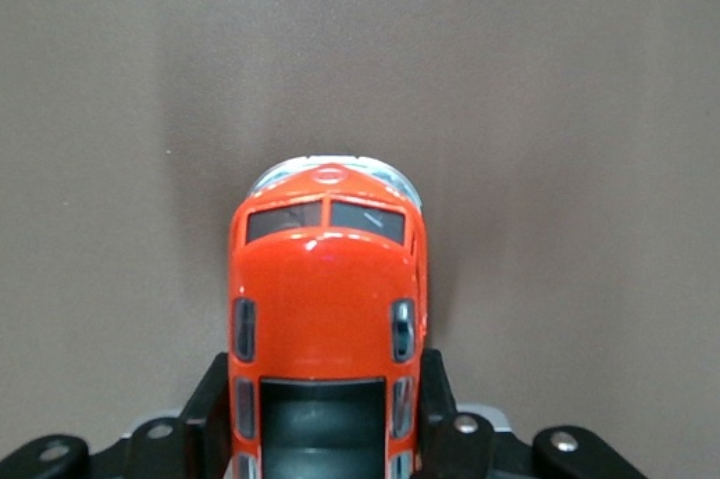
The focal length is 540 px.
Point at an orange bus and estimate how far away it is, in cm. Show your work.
Pixel: (328, 232)
Opposite edges: (230, 329), (426, 329)
Apparent size = 426 - 230 = 196 px
Real size ≈ 4.6 cm
Depth = focal length · real size / apparent size = 540 · 4.6 / 196 = 12.7 cm
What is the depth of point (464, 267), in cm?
16.9
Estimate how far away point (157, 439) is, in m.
0.112
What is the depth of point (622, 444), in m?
0.178
